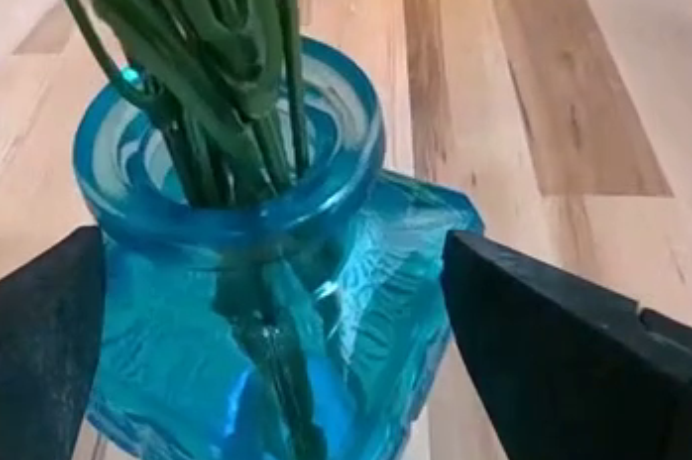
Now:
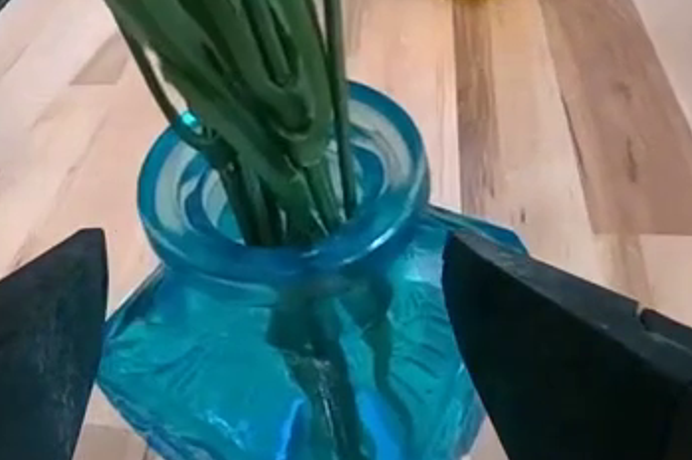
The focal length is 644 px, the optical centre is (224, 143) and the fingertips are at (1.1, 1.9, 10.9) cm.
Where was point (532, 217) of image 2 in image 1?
[482, 180]
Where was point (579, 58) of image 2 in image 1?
[526, 26]
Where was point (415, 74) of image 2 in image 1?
[366, 42]
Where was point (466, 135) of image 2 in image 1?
[418, 102]
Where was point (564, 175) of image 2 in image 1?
[512, 139]
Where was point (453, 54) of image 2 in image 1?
[403, 23]
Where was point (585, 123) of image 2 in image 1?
[532, 89]
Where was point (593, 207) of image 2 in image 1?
[541, 169]
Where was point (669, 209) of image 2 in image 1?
[611, 170]
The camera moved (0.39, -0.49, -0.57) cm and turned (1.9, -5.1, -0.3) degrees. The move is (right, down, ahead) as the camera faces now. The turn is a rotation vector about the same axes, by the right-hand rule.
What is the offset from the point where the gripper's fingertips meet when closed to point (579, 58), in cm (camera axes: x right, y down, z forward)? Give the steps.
In image 1: (526, 26)
Lens distortion: small, but the shift is too small to rely on once the turn is undone
Estimated depth ≈ 29.9 cm
Right of the camera = (x − centre x) × depth / focal length = (579 − 224) × 29.9 / 644 = 16.5 cm
Down from the camera = (y − centre y) × depth / focal length = (58 − 143) × 29.9 / 644 = -3.9 cm
Offset = (right, down, depth) − fingertips = (16.5, -3.9, 29.9) − (1.1, 1.9, 10.9) = (15.4, -5.8, 19.0) cm
Between the fingers? no
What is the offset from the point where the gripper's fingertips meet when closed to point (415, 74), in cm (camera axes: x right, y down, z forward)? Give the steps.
In image 1: (366, 42)
Lens distortion: small
Without the rotation = (366, 42) rotated by (-1.9, 5.1, 0.3) degrees = (427, 63)
Disparity in x = 427 − 415 = 12 px
Pixels from centre = 427 − 224 = 203 px
Depth = (focal length × move right − pixels from centre × move ahead) / disparity = (644 × 0.39 − 203 × (-0.57)) / 12 = (251.16 − (-115.71)) / 12 = 366.87 / 12 = 30.6 cm
Right of the camera = (x − centre x) × depth / focal length = (415 − 224) × 30.6 / 644 = 9.1 cm
Down from the camera = (y − centre y) × depth / focal length = (74 − 143) × 30.6 / 644 = -3.3 cm
Offset = (right, down, depth) − fingertips = (9.1, -3.3, 30.6) − (1.1, 1.9, 10.9) = (8.0, -5.2, 19.7) cm
Between the fingers? no
